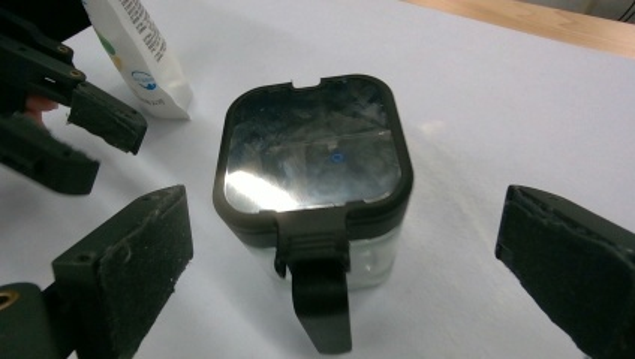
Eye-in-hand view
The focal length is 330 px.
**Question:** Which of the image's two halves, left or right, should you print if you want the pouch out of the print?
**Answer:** right

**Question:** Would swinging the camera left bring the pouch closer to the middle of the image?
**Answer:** yes

